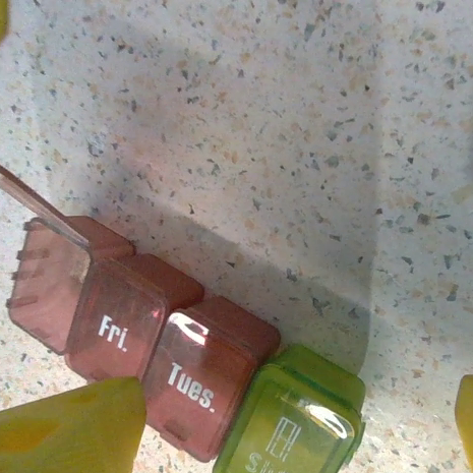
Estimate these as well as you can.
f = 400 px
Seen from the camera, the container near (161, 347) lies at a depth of 11.0 centimetres.
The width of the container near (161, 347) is 2.8 centimetres.
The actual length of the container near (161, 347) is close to 4.3 centimetres.
